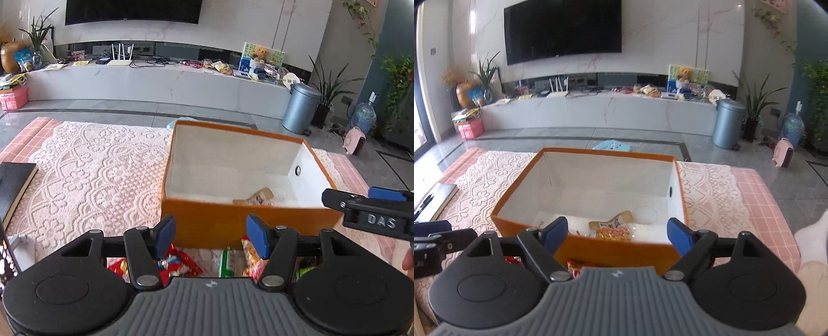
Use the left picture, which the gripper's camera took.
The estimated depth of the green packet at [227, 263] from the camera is 29.9 cm.
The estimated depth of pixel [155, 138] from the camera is 56.2 cm.
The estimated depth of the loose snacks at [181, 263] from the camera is 28.3 cm.
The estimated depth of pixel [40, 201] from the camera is 33.0 cm.
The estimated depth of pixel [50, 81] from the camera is 143.3 cm.
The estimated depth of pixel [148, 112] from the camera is 157.5 cm.
